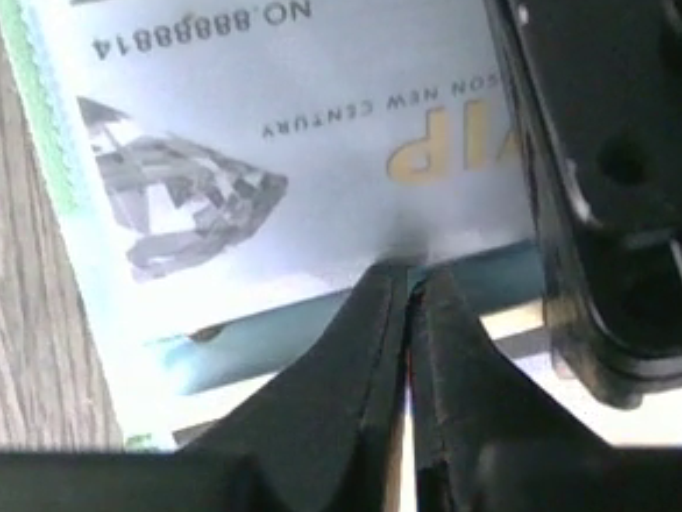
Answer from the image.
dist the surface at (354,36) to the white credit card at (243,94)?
1.5 centimetres.
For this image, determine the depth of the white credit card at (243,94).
12.0 centimetres.
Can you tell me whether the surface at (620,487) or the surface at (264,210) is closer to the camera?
The surface at (620,487).
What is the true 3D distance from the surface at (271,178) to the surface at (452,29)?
3.0 centimetres.
